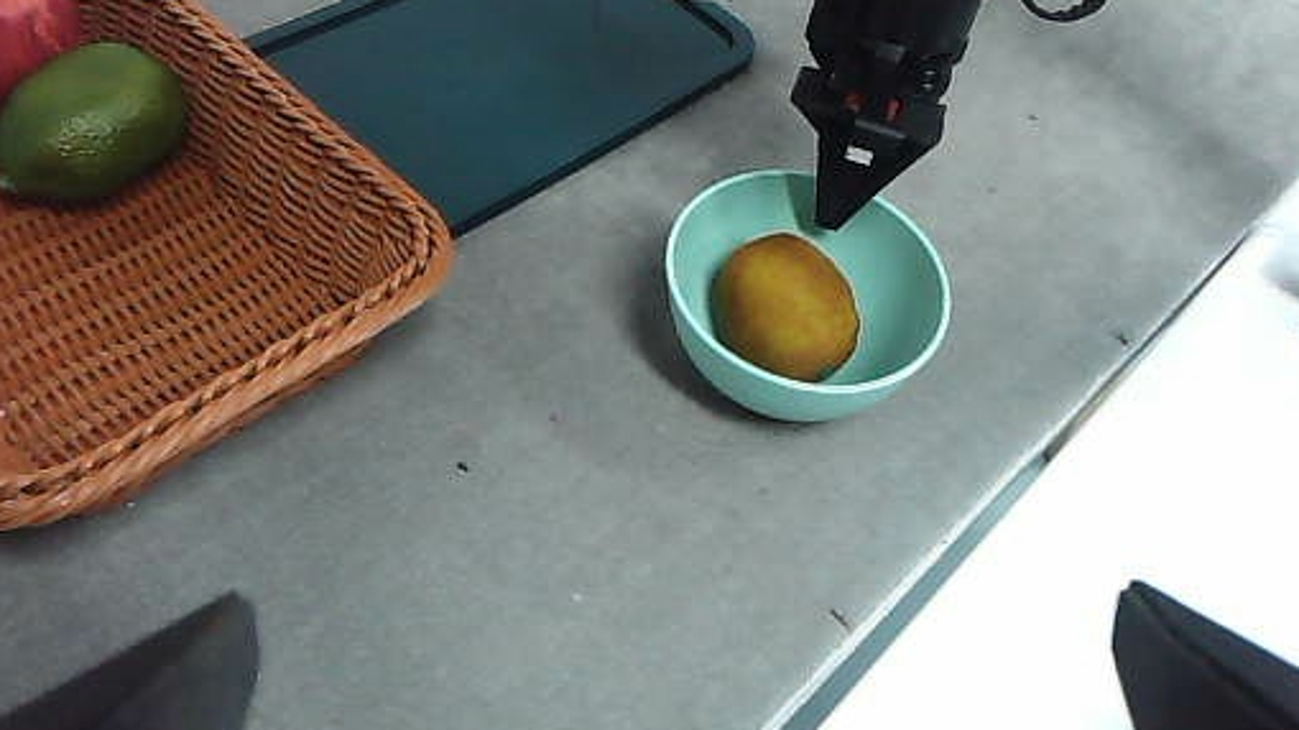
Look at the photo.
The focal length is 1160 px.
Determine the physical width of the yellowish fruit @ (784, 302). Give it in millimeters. 67 mm.
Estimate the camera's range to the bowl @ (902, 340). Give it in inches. 19.4 in.
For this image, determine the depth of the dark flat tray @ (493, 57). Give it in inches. 24.2 in.
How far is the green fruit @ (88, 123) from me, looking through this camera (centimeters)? 46.4 cm.
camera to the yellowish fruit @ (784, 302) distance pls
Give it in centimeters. 48.3 cm.
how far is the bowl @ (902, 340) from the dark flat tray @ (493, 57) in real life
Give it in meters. 0.275 m.
